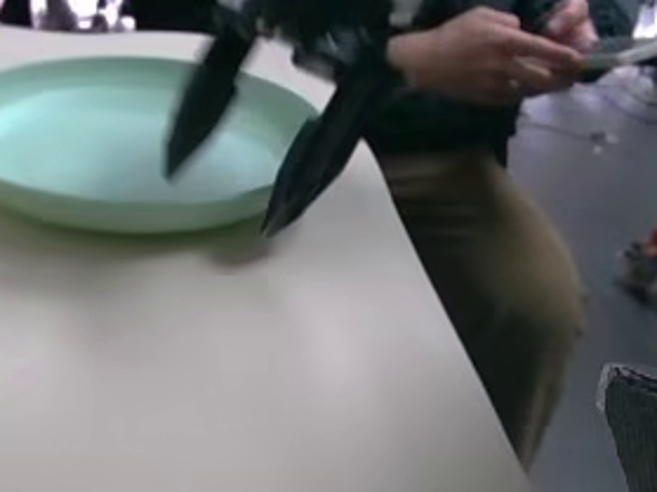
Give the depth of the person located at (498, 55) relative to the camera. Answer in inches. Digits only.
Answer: 33.9
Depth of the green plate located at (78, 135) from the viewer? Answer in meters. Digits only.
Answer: 0.475
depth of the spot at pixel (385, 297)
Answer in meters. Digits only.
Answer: 0.367
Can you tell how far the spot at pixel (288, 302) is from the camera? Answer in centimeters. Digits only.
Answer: 35.7
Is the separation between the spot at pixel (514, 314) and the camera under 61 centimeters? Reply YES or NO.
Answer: NO.
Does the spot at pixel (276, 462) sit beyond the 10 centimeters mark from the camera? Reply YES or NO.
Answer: YES.
